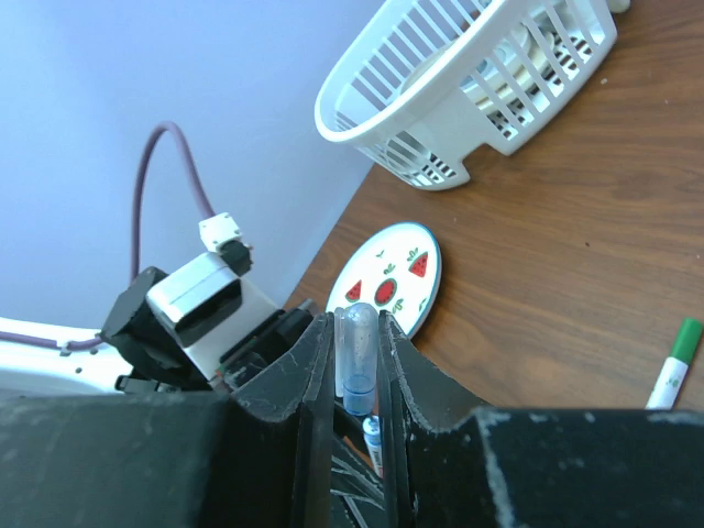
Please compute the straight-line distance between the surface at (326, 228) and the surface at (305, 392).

Somewhere around 75.5 centimeters.

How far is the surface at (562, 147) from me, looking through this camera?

Somewhere near 46.1 centimeters.

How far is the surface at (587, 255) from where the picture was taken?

37.6 centimeters.

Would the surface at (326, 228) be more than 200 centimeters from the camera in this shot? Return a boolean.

false

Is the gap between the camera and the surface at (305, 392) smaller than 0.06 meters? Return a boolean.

false

